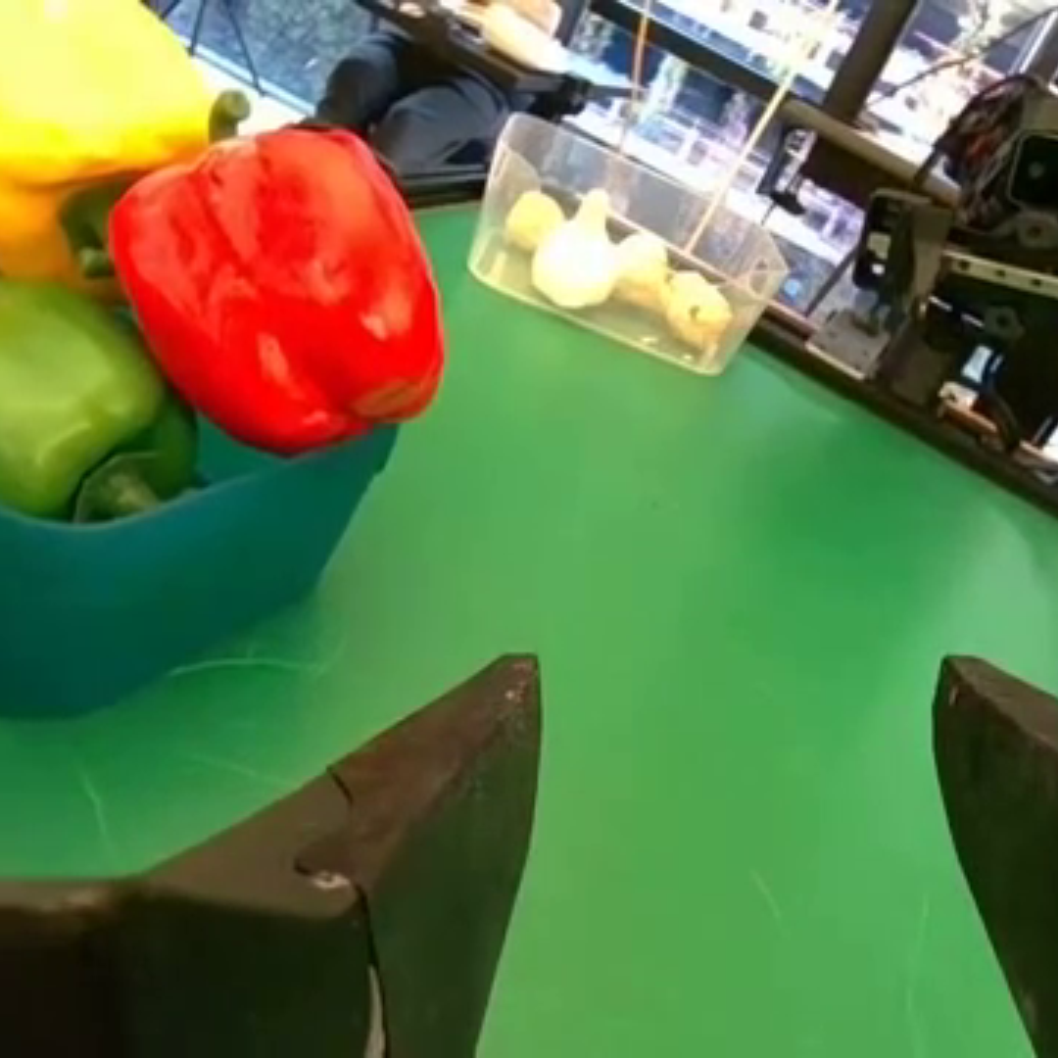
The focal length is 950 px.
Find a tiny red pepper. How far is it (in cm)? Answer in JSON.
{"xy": [268, 260], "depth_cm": 22.6}
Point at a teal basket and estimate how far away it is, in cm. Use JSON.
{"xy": [48, 612], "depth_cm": 21.3}
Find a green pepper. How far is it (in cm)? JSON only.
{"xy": [1, 365], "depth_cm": 22.6}
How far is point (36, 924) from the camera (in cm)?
3.5
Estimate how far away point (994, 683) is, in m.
0.095
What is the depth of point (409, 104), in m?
2.521
